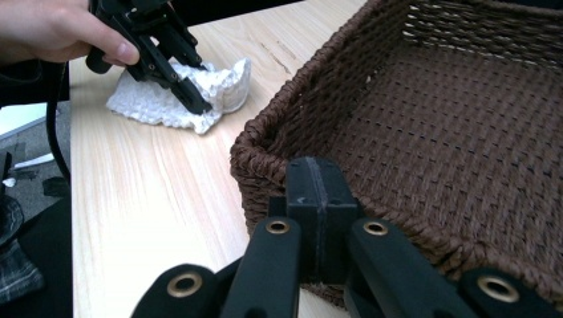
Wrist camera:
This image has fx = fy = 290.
What's the range from the camera to point column 153, row 125 in cm?
=> 31.8cm
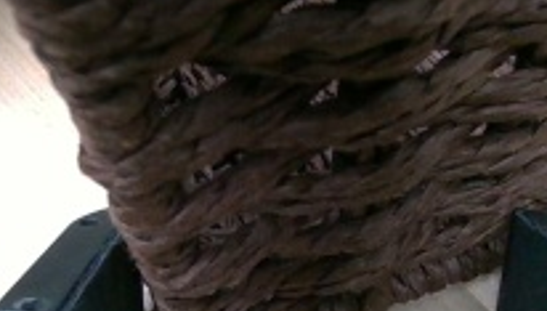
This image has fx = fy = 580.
What's the range from the camera to point column 219, row 200 in cm?
=> 6.1cm
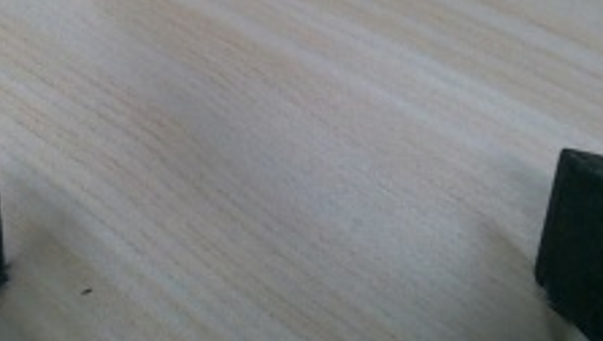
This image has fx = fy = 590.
What's the range from the camera to point column 360, row 125 in cm?
=> 11.3cm
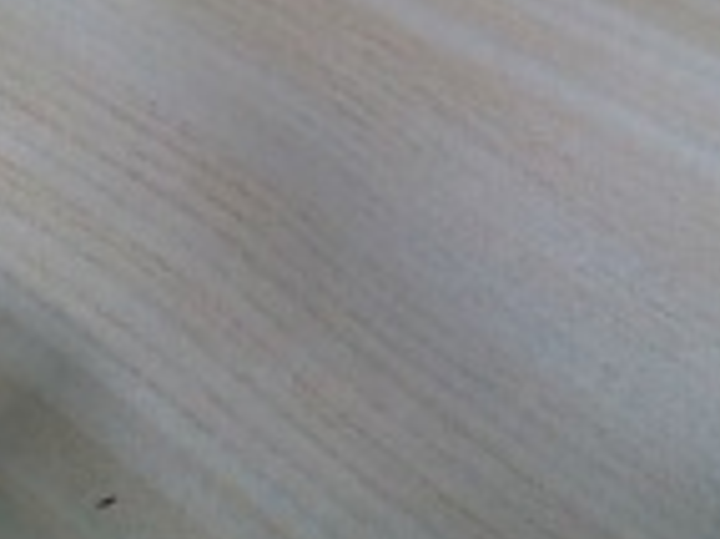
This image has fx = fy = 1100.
What's the range from the camera to point column 188, row 340 in cm?
=> 10.3cm
